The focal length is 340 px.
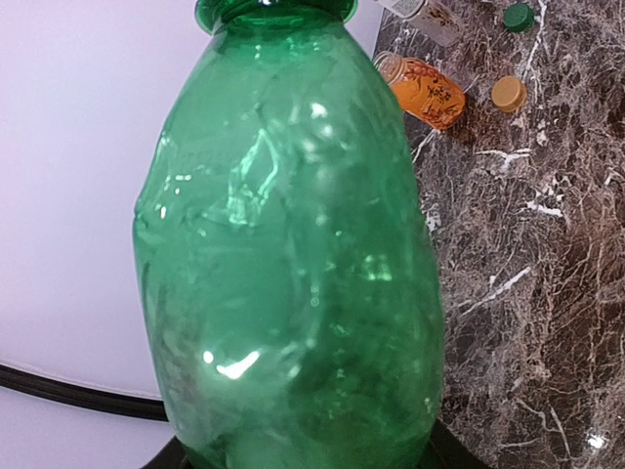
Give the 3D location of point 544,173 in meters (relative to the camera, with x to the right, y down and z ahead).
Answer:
(0.218, -0.056, 0.247)

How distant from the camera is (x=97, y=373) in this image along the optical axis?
1.609ft

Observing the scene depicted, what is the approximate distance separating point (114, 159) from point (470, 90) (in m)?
0.528

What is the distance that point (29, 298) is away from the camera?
0.433 meters

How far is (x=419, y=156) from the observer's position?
41.5cm

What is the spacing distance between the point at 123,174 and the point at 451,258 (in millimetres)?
490

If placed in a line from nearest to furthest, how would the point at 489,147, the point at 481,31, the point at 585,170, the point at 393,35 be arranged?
1. the point at 585,170
2. the point at 489,147
3. the point at 481,31
4. the point at 393,35

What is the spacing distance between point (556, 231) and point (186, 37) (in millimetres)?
601

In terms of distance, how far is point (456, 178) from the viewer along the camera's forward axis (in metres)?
0.350

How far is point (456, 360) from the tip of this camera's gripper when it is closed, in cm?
25.8

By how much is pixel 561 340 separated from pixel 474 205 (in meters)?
0.166

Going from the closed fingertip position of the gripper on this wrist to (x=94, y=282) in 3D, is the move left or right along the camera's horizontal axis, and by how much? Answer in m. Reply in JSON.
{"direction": "left", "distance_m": 0.353}

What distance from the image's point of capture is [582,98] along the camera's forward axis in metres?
0.212

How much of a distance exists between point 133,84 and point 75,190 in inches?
7.78

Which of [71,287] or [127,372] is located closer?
[71,287]

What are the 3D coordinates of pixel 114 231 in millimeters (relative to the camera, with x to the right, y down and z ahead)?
(-309, -7, 488)

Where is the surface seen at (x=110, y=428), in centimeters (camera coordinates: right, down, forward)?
(-32.9, 32.8, 43.9)

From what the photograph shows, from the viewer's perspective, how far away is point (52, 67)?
404 millimetres

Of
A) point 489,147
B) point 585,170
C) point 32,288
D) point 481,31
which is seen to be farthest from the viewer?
point 32,288

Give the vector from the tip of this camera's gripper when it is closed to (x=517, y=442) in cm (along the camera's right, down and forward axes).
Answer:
(17.6, 11.9, 11.1)

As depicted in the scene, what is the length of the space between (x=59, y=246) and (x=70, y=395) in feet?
0.874

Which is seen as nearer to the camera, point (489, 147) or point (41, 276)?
point (489, 147)

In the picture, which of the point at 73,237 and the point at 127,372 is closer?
the point at 73,237

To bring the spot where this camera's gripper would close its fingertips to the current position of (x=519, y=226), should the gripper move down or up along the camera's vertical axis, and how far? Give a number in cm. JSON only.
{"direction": "up", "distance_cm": 6.2}

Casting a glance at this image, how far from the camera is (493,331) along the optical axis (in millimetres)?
264

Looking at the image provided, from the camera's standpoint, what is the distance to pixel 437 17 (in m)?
0.350

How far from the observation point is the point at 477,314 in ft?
0.940
